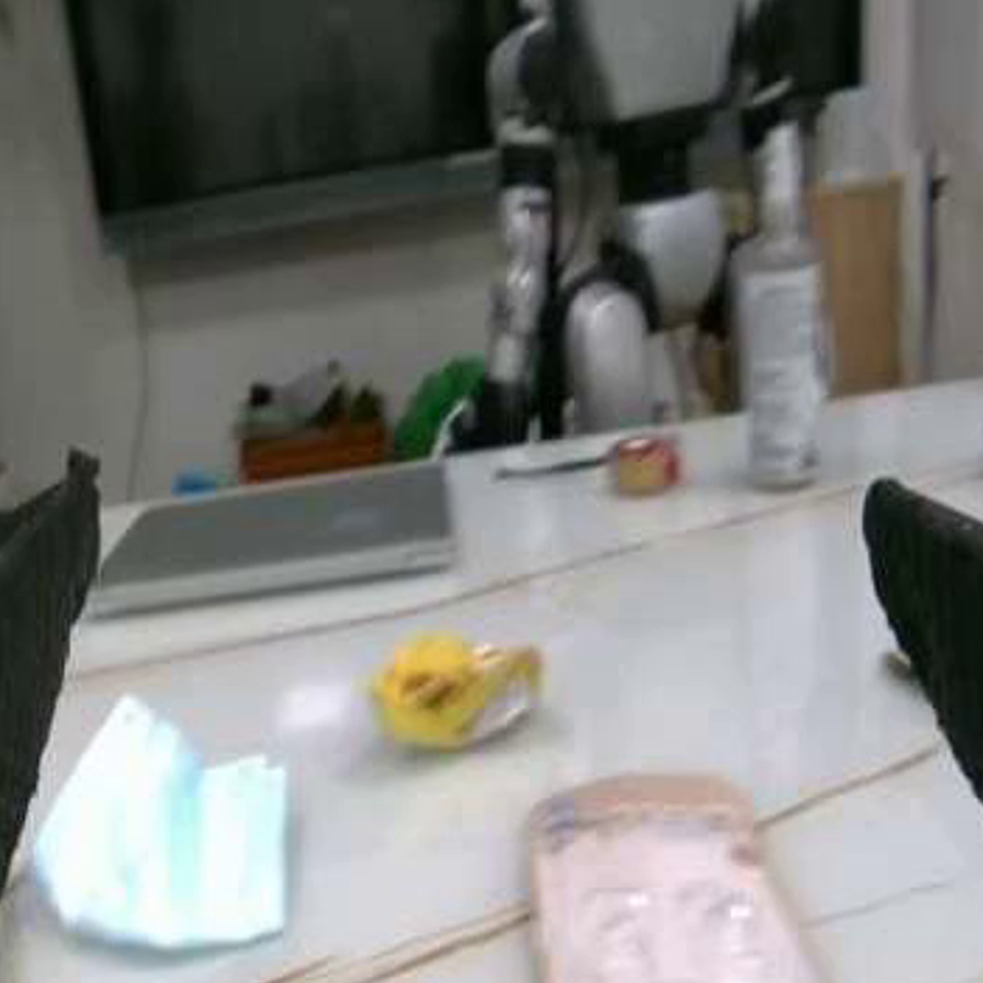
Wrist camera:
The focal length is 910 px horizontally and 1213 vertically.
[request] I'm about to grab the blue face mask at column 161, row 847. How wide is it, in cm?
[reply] That'd be about 12.5 cm.
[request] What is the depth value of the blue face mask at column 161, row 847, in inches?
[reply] 18.0 in from the camera.
